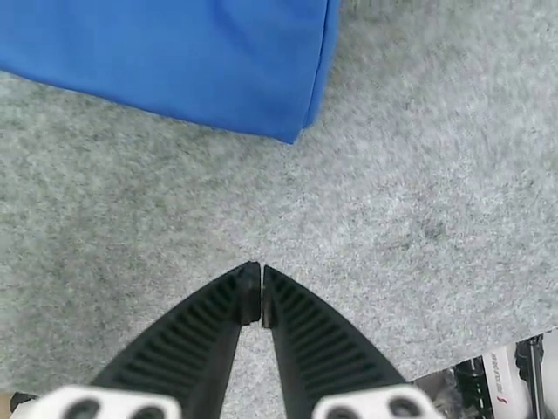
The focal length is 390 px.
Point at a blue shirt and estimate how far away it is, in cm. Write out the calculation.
Pixel: (174, 52)
Edges: (7, 72), (327, 72)
Span in pixels = 327 − 7 = 320 px
Real span ≈ 14.1 cm
Depth = focal length × real span / span in pixels = 390 × 14.1 / 320 = 17.2 cm
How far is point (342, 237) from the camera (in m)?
0.234
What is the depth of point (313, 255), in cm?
23.5
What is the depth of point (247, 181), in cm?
21.7
